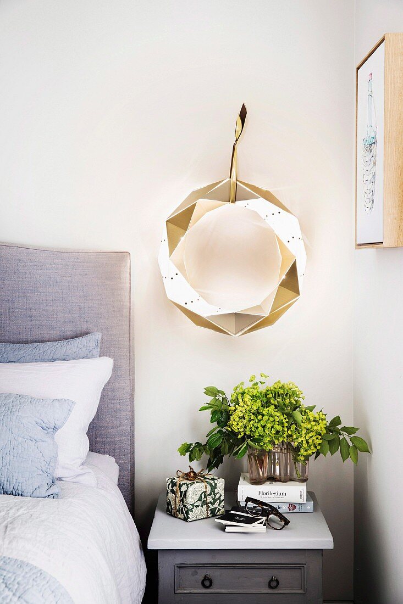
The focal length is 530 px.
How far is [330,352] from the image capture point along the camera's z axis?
7.14 ft

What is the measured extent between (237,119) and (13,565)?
5.48 feet

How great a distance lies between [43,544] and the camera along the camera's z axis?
1219mm

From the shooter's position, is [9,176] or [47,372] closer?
[47,372]

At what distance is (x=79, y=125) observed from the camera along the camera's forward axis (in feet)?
7.22

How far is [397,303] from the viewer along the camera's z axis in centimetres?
168

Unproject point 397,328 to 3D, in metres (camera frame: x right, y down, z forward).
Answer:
(0.62, 0.08, 1.67)

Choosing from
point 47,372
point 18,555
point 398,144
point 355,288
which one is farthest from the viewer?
point 355,288

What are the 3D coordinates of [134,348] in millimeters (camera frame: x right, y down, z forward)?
(-277, 192, 2188)

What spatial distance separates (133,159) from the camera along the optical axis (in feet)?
7.20

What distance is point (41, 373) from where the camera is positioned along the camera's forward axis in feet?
5.91

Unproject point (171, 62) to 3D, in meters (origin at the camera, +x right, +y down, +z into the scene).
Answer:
(-0.12, -0.99, 2.18)

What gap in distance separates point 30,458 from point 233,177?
4.11ft

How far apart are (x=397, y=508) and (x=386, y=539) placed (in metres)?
0.19

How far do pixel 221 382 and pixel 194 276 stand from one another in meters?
0.46

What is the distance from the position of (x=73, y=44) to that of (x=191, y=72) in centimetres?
50

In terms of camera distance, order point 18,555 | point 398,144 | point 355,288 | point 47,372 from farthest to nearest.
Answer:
1. point 355,288
2. point 47,372
3. point 398,144
4. point 18,555

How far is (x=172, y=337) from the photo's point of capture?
2.20 metres

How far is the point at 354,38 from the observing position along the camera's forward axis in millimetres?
2135

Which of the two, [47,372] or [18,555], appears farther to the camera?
[47,372]

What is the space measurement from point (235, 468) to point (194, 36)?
178 cm

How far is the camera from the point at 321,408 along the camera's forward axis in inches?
86.0

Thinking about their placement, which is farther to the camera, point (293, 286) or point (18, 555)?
point (293, 286)
